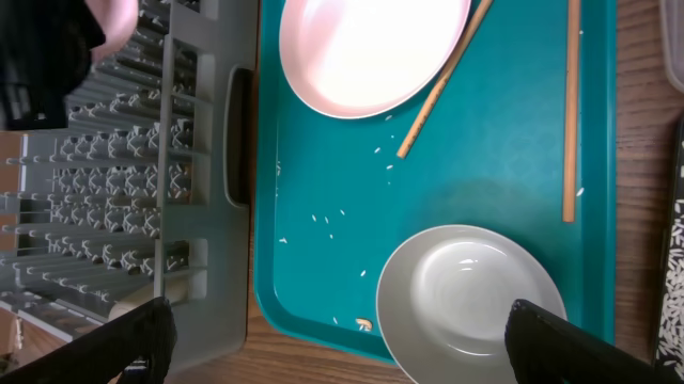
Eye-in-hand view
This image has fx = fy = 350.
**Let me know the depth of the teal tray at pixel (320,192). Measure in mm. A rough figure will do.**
342 mm, roughly.

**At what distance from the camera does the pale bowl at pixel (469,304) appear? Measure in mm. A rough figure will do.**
It's roughly 265 mm from the lens.

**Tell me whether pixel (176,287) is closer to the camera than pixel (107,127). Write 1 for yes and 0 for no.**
1

